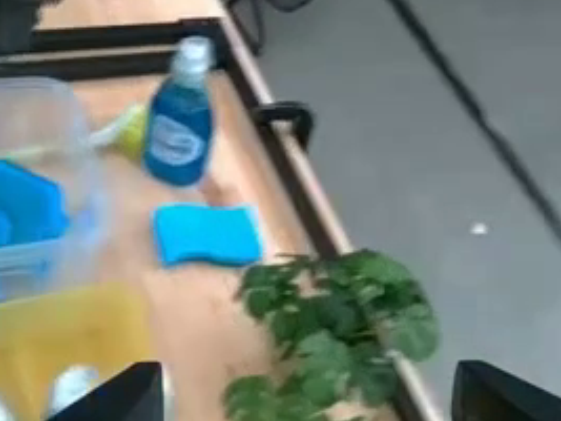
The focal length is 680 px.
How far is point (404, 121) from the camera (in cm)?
224.3
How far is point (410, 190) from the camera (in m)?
2.062
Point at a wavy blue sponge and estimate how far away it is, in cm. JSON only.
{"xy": [206, 234], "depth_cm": 70.2}
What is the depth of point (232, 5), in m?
2.380
